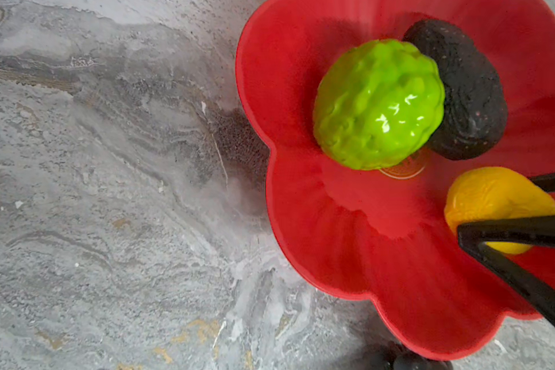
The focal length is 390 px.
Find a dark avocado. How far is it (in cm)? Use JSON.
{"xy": [468, 94], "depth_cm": 22.9}
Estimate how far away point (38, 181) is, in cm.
20.3
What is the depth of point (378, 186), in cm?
25.9
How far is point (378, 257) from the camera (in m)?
0.233
